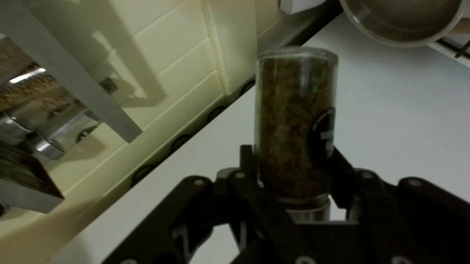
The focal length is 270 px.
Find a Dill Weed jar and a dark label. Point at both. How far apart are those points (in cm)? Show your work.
Dill Weed jar: pixel (296, 74), depth ≈ 13.1 cm
Dark label: pixel (320, 132), depth ≈ 13.6 cm
Difference in the image plane ≈ 3.1 cm
Depth difference = 13.6 - 13.1 = 0.5 cm
Total distance = sqrt(difference in the image plane^2 + depth difference^2) = sqrt(3.1^2 + 0.5^2) = 3.1 cm
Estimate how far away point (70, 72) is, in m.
0.250
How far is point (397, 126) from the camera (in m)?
0.461
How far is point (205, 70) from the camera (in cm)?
52.2
